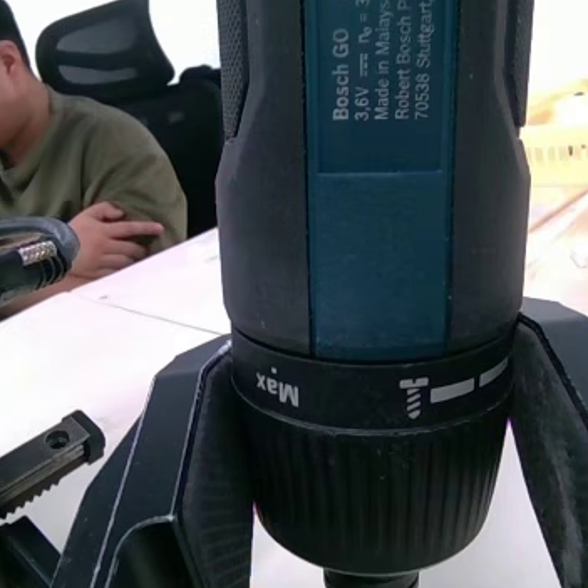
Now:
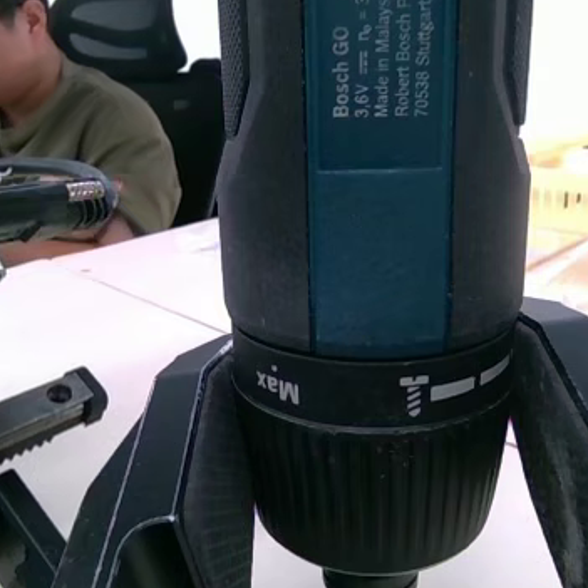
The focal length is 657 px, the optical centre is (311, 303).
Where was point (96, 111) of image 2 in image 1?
[89, 137]
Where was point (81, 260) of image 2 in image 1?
[99, 287]
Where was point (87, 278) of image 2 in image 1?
[105, 305]
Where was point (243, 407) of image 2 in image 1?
on the gripper
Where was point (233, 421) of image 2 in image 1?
on the gripper
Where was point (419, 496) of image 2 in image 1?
on the gripper
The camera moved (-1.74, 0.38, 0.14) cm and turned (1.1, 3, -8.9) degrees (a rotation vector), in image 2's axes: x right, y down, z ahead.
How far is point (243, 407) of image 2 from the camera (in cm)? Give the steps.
In image 1: it moves with the camera, so can't triangulate
Depth: about 8.3 cm
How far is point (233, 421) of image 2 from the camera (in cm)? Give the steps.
In image 1: it moves with the camera, so can't triangulate
Depth: about 8.4 cm
